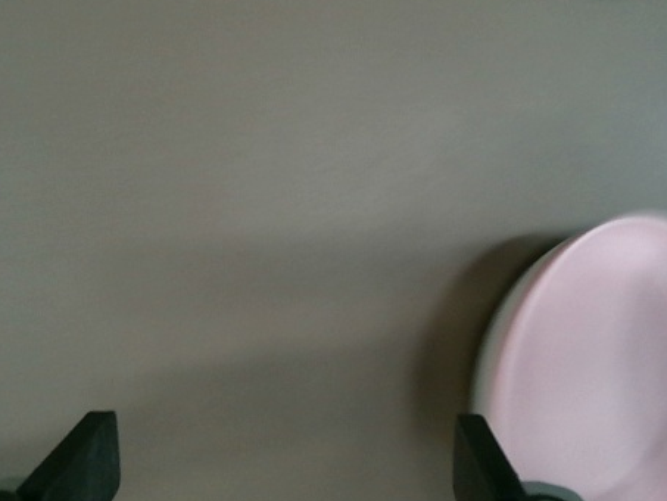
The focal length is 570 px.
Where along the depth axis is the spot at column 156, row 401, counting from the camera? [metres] Depth: 0.260 metres.
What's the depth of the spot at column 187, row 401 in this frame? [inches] 10.4 inches from the camera.
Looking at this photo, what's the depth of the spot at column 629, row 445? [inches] The camera is 14.5 inches from the spot at column 629, row 445.
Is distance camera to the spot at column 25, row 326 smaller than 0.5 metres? Yes.
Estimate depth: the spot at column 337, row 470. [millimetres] About 295 millimetres.
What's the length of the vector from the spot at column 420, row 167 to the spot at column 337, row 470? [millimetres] Close to 166 millimetres.
